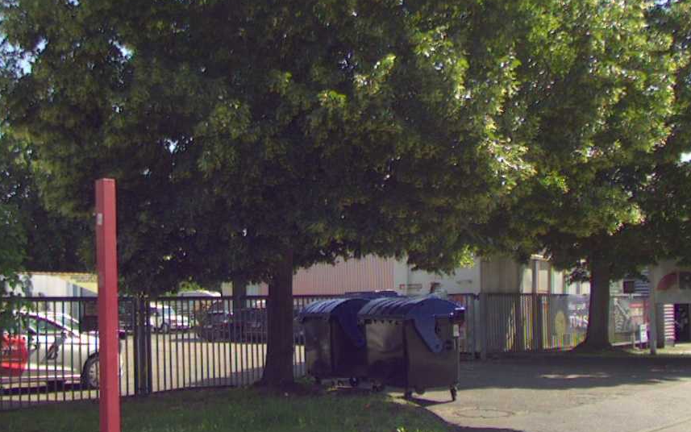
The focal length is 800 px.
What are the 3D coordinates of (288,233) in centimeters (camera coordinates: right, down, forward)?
(-62, 18, 863)

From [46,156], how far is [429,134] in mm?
3933

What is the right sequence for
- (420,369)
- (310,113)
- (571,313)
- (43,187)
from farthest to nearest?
(571,313)
(420,369)
(43,187)
(310,113)

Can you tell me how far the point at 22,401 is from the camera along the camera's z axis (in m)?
9.47

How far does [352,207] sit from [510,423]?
3.33 meters

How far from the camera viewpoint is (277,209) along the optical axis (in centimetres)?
879

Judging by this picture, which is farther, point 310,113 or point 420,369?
point 420,369

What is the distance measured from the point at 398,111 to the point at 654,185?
12398mm

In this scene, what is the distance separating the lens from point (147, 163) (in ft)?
34.0

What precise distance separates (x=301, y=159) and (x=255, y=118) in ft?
3.14

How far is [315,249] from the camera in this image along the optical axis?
11.5m

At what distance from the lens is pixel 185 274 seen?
9.69m

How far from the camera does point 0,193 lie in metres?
7.02

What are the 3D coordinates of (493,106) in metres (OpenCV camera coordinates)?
(1.23, -0.89, 7.38)

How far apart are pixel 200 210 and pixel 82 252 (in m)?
1.78

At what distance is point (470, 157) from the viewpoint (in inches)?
297

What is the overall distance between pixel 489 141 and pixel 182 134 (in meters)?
3.28

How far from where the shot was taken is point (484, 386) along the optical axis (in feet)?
43.4

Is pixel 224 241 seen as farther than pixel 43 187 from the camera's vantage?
Yes

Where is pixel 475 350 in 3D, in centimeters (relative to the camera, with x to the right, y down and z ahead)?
(302, 310, 1988)

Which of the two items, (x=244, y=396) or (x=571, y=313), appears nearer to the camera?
(x=244, y=396)

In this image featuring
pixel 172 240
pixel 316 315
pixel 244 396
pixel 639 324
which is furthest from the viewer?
pixel 639 324

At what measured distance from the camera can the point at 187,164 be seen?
8151mm
